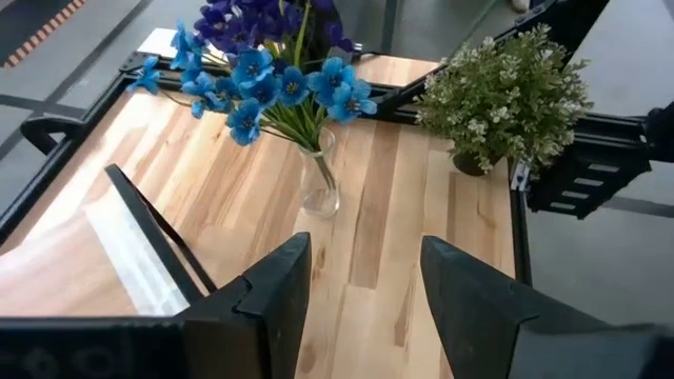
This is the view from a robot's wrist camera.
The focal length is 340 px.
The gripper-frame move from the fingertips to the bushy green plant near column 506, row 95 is 0.177 m to the right, 0.028 m up and 0.301 m forward.
